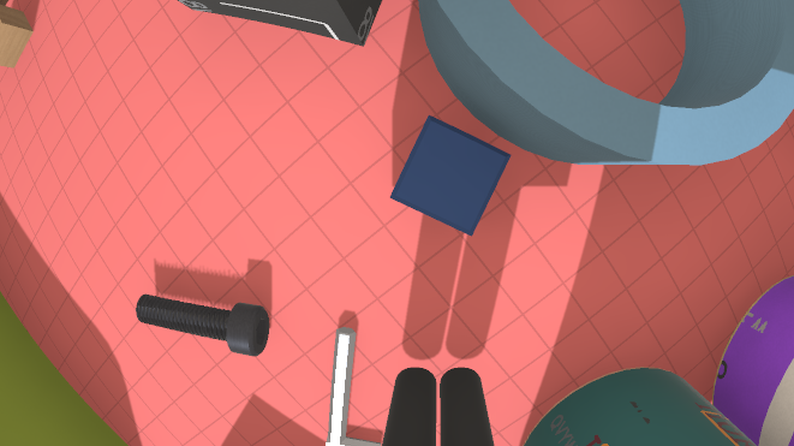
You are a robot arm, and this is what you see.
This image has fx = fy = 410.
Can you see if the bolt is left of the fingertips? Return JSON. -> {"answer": true}
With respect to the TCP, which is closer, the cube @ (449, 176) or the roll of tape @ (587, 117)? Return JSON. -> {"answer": "cube"}
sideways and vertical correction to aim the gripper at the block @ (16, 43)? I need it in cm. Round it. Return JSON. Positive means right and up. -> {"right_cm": -18, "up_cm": 13}
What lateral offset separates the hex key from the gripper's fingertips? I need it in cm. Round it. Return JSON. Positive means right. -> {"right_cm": -3}
